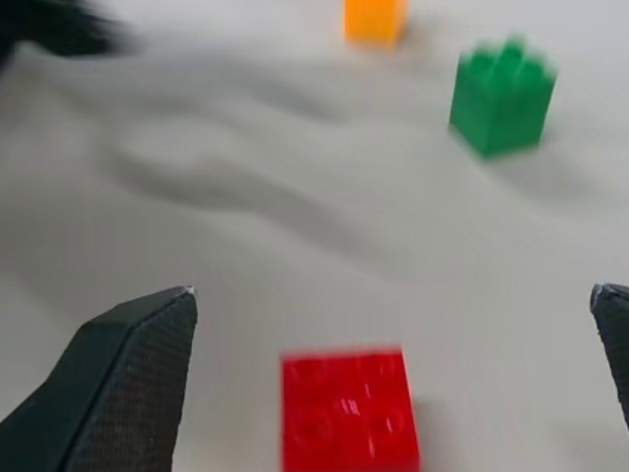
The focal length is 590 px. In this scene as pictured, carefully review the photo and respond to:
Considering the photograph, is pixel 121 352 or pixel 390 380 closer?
pixel 121 352

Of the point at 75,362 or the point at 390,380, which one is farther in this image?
the point at 390,380

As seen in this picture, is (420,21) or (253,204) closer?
(253,204)

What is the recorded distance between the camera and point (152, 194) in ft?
0.816

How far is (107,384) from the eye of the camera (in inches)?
2.66

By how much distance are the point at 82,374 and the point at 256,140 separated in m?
0.210

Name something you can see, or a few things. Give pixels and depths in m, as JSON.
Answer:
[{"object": "red cube", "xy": [348, 437], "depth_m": 0.132}]

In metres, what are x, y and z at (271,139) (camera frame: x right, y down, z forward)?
(-0.020, -0.045, 0.271)

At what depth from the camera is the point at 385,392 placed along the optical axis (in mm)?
139

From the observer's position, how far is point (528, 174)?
9.95 inches

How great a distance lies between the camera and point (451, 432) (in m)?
0.168

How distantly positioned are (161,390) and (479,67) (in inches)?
8.24

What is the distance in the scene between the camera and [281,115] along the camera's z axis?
11.19 inches

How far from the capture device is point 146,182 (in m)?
0.254

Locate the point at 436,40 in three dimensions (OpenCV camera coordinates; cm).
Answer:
(7.0, -11.1, 33.2)

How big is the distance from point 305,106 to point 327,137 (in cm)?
2.7

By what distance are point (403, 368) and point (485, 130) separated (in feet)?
0.462

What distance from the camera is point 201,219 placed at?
23.8 cm
